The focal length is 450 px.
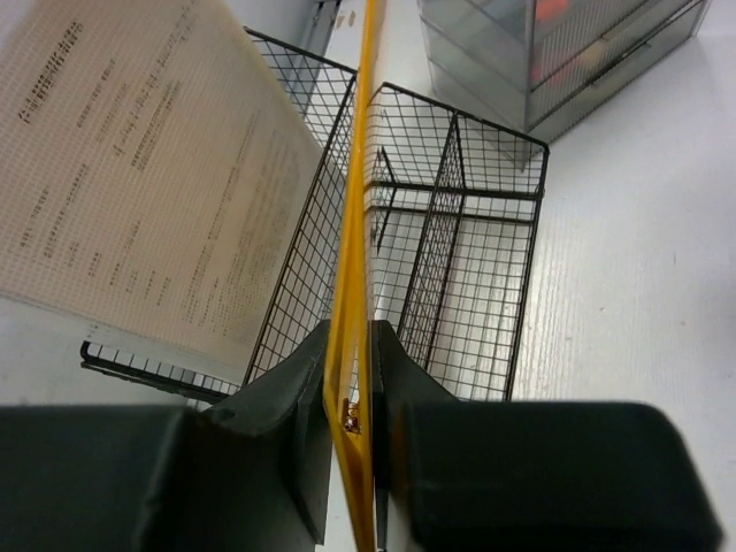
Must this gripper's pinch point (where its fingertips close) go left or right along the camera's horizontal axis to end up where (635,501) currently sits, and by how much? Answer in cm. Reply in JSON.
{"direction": "right", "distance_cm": 2.3}

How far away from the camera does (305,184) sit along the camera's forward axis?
0.417m

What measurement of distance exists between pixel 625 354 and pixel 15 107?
1.453 feet

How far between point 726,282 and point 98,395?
22.42 inches

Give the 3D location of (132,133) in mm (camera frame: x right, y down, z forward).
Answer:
(-133, -80, 248)

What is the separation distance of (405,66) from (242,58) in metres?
0.314

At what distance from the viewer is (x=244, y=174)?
336 mm

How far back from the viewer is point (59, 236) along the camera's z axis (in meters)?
0.217

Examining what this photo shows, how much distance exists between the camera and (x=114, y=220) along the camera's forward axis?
0.244m

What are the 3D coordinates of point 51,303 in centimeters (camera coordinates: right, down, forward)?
(-15.8, 1.3, 21.7)

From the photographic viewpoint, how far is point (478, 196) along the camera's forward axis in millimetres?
472

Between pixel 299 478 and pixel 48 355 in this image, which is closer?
pixel 299 478

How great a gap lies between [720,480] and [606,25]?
0.385 meters

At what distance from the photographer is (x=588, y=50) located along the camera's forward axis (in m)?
0.401

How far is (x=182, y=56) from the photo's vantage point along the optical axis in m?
0.270

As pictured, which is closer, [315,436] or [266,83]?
[315,436]

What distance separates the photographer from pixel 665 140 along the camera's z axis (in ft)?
1.452

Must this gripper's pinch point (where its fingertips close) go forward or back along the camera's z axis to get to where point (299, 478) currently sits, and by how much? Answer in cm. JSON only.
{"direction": "back", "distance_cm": 7.5}

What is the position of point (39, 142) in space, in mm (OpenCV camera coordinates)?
(-154, -62, 205)

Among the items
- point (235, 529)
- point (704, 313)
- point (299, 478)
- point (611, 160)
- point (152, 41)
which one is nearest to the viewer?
point (235, 529)

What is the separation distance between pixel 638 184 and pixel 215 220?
395 mm

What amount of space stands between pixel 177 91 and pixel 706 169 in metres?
0.465

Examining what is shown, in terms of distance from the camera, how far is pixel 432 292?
43.5 cm

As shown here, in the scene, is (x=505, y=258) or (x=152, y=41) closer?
(x=152, y=41)

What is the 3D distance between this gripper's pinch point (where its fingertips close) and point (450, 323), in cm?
29.2

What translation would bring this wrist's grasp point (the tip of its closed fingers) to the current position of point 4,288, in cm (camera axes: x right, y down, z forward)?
(-15.9, -1.1, 4.8)

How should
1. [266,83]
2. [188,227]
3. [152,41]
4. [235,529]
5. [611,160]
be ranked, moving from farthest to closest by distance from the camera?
[611,160], [266,83], [188,227], [152,41], [235,529]
